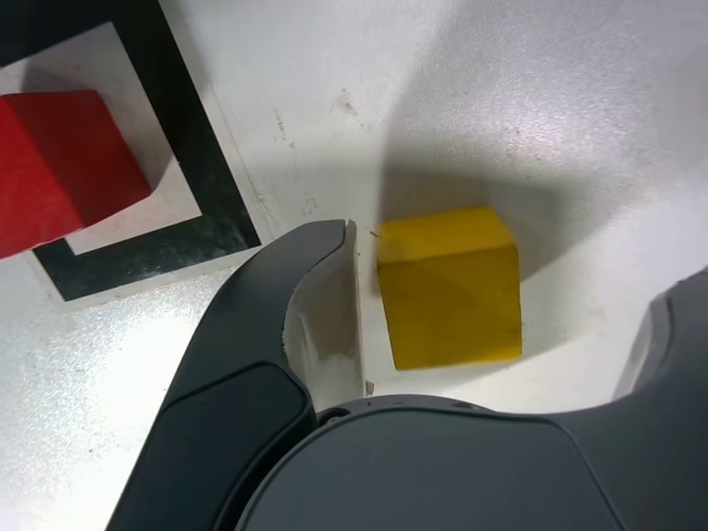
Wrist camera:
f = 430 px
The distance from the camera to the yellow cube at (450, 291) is 12cm.
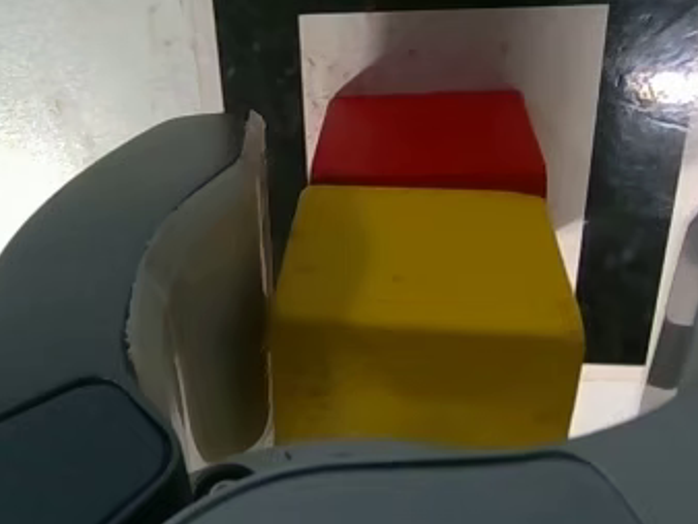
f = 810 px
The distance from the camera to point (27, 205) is 19cm.
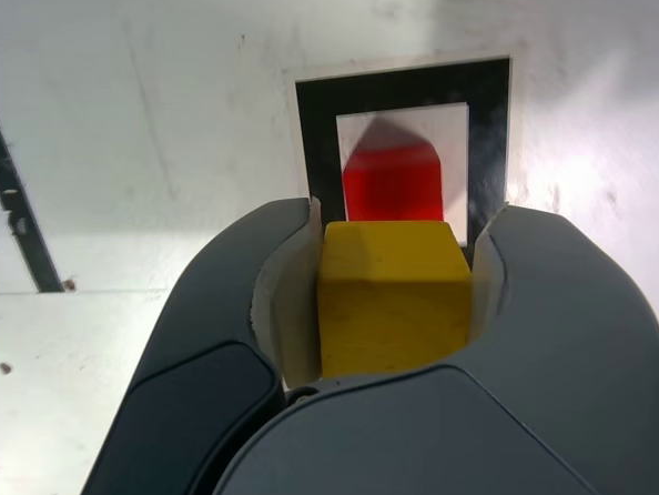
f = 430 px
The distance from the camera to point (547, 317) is 7cm.
